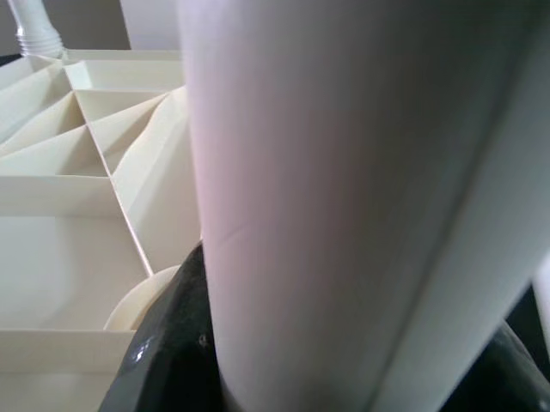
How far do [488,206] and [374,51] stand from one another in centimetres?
2.6

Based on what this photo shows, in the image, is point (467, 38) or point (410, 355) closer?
point (467, 38)

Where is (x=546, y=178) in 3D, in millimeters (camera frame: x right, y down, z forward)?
(36, -3, 46)

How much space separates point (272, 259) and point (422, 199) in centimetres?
2.3

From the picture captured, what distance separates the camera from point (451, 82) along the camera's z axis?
3.9 cm

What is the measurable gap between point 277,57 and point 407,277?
0.117ft

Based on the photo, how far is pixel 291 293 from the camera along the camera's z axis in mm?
55

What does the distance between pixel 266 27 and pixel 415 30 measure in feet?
0.056

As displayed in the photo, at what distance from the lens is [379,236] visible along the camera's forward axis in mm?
47

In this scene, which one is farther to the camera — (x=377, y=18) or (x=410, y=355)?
(x=410, y=355)

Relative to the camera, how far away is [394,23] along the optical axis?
0.037 meters

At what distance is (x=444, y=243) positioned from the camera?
0.158 feet

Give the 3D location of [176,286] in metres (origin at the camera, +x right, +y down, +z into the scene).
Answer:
(-0.019, 0.016, 0.066)

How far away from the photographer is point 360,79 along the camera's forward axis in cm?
4.0

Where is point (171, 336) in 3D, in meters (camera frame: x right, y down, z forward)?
(-0.017, 0.023, 0.058)

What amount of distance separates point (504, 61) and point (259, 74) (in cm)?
2.8

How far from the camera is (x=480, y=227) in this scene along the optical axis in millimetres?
48

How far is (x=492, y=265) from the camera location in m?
0.052

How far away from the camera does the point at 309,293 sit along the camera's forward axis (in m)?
0.054
